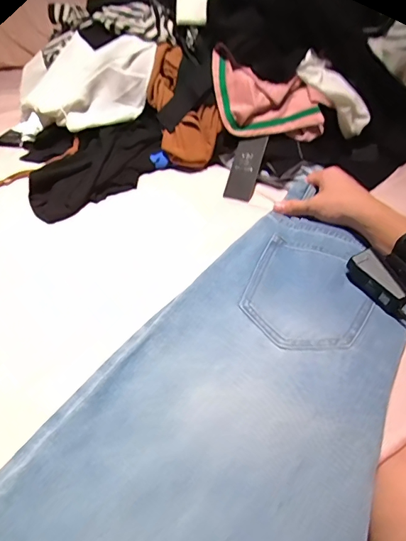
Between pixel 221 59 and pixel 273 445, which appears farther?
pixel 221 59

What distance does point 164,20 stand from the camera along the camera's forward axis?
29.28 inches

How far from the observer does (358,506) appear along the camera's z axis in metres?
0.310

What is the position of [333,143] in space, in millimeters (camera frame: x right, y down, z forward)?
(221, -215, 719)

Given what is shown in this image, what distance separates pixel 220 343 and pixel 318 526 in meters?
0.190

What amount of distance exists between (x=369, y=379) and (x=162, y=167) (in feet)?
1.613

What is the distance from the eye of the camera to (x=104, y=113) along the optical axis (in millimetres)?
761

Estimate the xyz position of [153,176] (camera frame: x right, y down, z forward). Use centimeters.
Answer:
(-8.4, -15.9, 71.9)

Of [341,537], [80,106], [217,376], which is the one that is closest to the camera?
[341,537]

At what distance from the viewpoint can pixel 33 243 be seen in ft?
1.983

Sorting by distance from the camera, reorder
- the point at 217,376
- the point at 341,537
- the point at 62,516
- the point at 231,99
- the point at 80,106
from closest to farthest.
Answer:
1. the point at 341,537
2. the point at 62,516
3. the point at 217,376
4. the point at 231,99
5. the point at 80,106

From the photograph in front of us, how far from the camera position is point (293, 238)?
21.38 inches

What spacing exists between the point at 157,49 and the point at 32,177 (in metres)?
0.310

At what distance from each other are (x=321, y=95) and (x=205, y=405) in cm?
52.4

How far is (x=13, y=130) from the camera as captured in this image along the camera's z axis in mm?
812

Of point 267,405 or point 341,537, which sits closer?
point 341,537

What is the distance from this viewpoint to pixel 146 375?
1.357ft

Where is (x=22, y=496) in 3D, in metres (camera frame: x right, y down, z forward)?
(-0.143, 0.179, 0.336)

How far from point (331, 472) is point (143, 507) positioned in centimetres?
14.5

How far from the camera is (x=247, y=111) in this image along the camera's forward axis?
0.669 m

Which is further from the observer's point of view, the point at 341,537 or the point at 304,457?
the point at 304,457

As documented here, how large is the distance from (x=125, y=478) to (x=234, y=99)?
0.566 m

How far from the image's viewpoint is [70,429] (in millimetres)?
372
